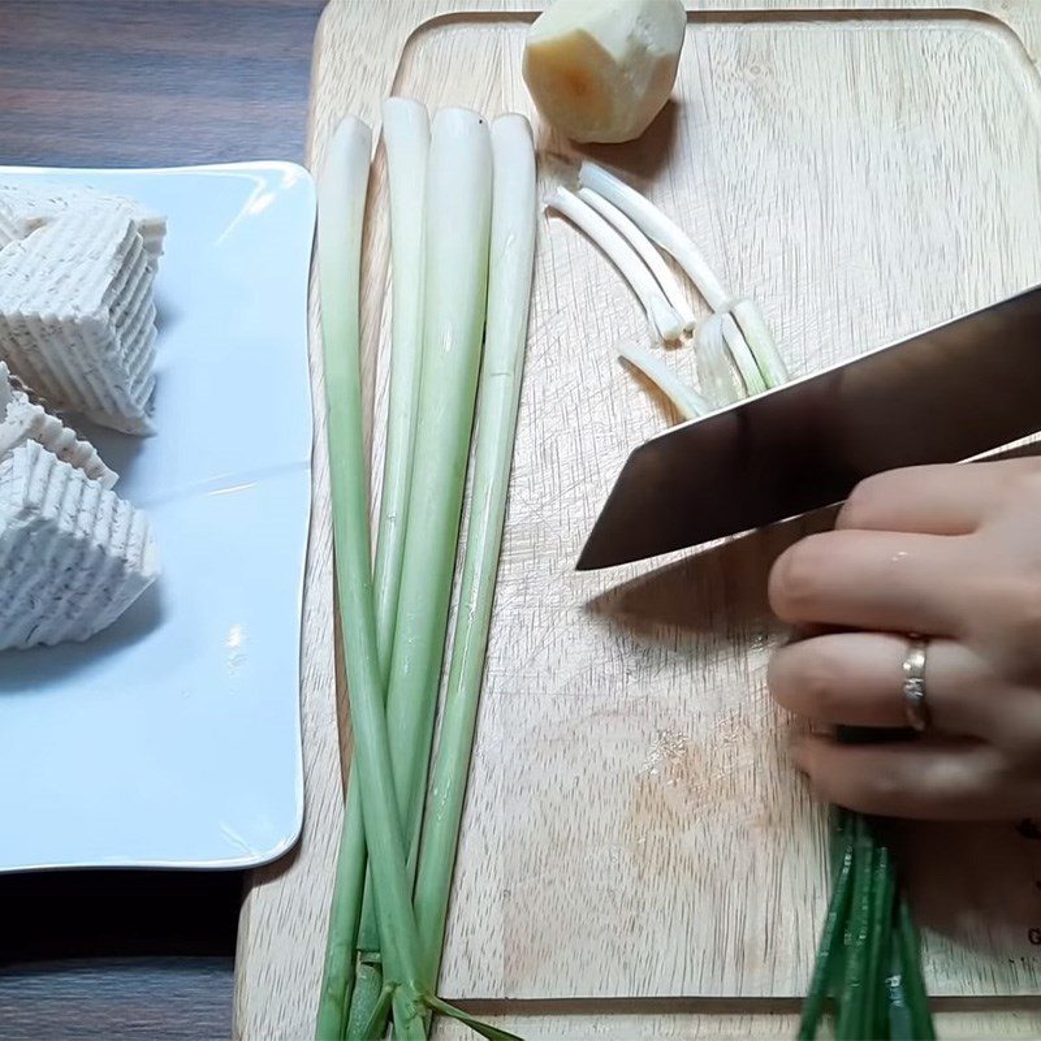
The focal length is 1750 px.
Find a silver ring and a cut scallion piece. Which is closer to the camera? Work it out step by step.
Silver ring: pixel (915, 685), depth ≈ 35.7 cm
Cut scallion piece: pixel (657, 230), depth ≈ 45.5 cm
Depths: 35.7 < 45.5
Closer: silver ring
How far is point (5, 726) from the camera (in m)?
0.39
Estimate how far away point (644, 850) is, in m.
0.39
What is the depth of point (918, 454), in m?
0.41
